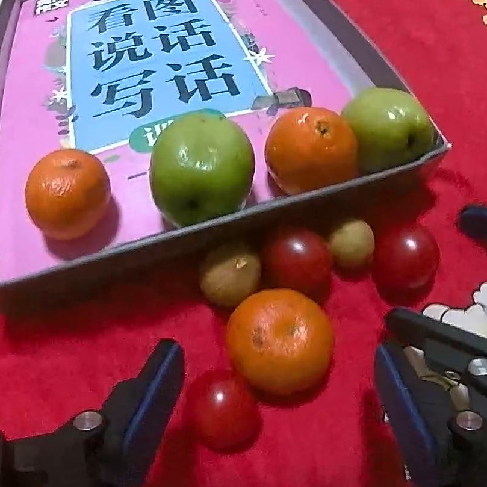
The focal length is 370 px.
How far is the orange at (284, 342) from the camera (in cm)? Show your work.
Physical size ≈ 4.0 cm
Edge pixels: (226, 342), (333, 342)
Size in the image = 333 − 226 = 107 px
Depth = focal length × physical size ÷ size in the image = 370 × 4.0 ÷ 107 = 13.8 cm
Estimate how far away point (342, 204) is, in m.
0.163
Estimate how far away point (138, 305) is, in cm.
14.8
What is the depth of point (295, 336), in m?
0.134
